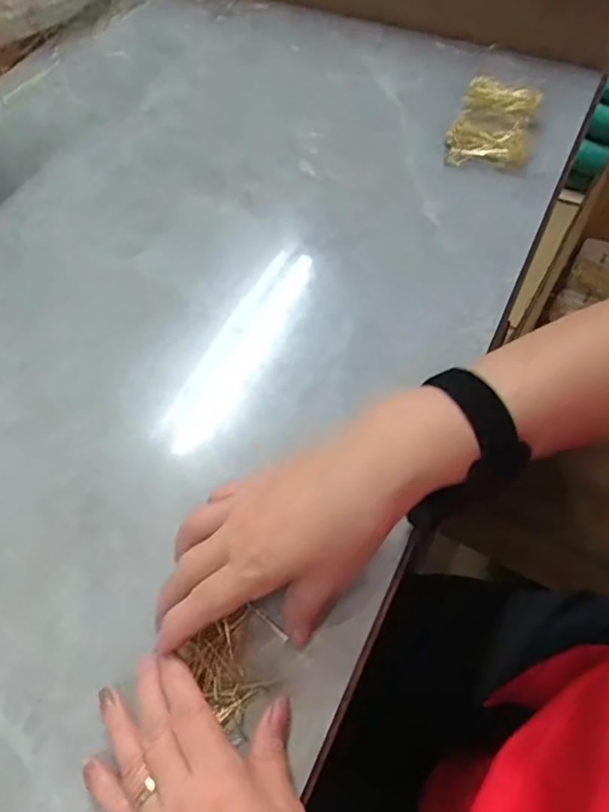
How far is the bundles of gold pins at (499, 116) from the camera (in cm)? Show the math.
Opposite edges: (480, 75), (460, 165)
Physical size ≈ 8.8 cm
Size in the image = √((480 - 460)² + (165 - 75)²) = 92 px
Focal length ≈ 600 px
Distance = focal length × physical size / size in the image = 600 × 8.8 / 92 = 57.4 cm
